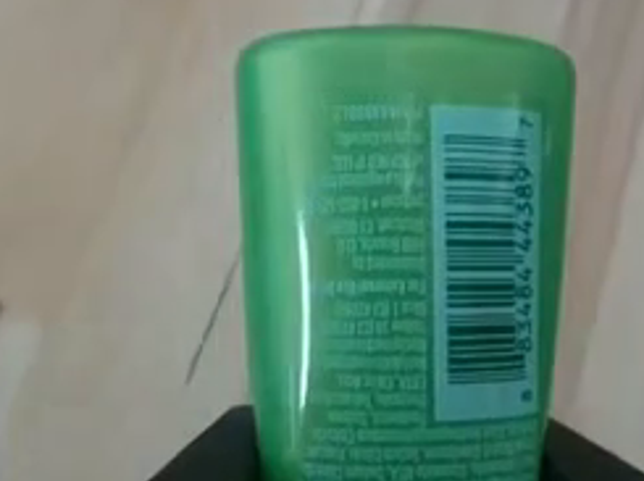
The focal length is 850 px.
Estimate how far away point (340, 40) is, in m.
0.083
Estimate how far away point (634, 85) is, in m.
0.208
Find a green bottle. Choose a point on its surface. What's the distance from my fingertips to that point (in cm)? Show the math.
Where the fingertips would meet: at (388, 450), depth ≈ 11.0 cm
Green bottle: at (403, 119), depth ≈ 8.1 cm
Ahead = object depth - fingertip depth = 8.1 - 11.0 = -2.9 cm
Right of the fingertips ≈ -0.1 cm
Down from the fingertips ≈ -3.6 cm
Distance = √(ahead² + right² + down²) = √((-2.9)² + (-0.1)² + (-3.6)²) = 4.6 cm
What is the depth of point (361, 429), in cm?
8.4
